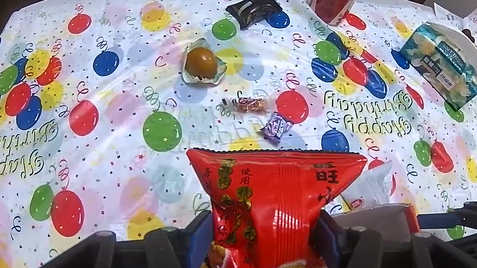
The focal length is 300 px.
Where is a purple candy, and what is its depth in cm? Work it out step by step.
Location: (277, 125)
Opposite edges: (268, 140), (284, 117)
Apparent span = √((284 − 268)² + (140 − 117)²) = 28 px
Actual span ≈ 3.5 cm
Depth = focal length × actual span / apparent span = 300 × 3.5 / 28 = 37.5 cm
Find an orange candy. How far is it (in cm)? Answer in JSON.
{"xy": [250, 106], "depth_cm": 36.4}
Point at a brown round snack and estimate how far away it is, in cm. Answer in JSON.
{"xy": [200, 62], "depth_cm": 34.9}
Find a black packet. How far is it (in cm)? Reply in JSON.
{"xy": [254, 8], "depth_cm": 41.4}
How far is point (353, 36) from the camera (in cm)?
48.4
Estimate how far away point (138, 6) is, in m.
0.406
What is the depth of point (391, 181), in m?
0.363
